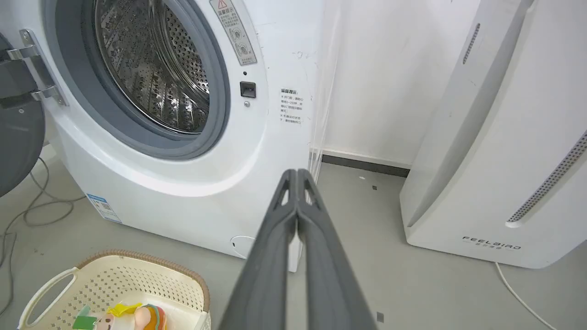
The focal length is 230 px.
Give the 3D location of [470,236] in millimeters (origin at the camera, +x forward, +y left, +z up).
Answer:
(582, -468, -194)

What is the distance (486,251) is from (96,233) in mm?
1139

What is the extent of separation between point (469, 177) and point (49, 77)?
0.86 metres

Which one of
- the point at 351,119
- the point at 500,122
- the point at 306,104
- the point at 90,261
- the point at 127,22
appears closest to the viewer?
the point at 306,104

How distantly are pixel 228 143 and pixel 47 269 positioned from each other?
0.66 metres

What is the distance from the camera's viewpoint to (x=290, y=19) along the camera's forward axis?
0.803 feet

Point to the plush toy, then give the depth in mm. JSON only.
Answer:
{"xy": [138, 317], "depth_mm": 415}

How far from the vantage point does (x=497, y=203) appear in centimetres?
49.3

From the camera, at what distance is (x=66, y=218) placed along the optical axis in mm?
708

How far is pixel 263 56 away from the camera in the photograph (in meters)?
0.28

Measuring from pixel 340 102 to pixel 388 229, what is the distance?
463 millimetres

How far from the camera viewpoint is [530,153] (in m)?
0.41

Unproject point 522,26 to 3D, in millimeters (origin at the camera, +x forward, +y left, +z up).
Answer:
(331, -358, 213)

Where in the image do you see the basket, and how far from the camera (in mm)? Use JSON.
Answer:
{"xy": [151, 268], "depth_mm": 469}

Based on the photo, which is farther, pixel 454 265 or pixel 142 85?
pixel 454 265

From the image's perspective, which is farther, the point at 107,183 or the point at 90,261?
the point at 107,183

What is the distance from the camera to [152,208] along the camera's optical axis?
1.827ft

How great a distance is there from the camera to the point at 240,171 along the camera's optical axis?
419 mm

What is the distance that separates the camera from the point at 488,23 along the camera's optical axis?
409mm
